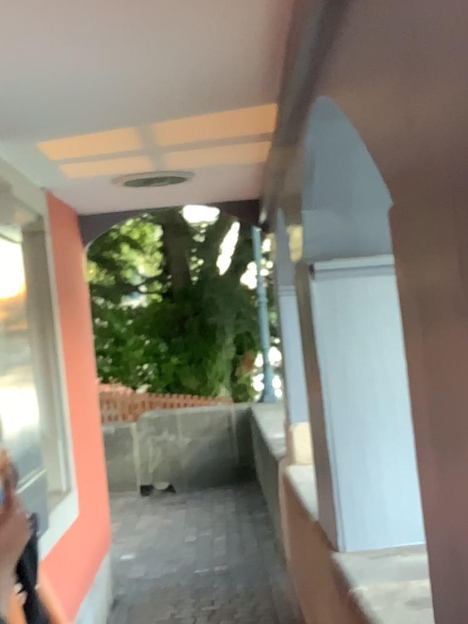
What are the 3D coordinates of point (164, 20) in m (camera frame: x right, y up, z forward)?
(-0.16, 0.66, 2.32)

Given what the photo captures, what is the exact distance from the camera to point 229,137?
372 cm

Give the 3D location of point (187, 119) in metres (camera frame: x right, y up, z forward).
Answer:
(-0.16, 0.65, 3.43)

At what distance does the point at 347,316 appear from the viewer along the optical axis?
3257 millimetres

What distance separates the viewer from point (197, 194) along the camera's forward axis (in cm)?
474

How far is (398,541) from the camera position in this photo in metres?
3.04

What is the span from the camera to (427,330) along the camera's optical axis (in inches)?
54.2

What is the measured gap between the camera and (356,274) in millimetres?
3196

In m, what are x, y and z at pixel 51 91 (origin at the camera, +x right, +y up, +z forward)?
(-0.51, 0.62, 2.85)

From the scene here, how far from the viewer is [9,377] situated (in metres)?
4.32

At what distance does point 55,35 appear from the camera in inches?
92.3

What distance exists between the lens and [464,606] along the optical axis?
143cm
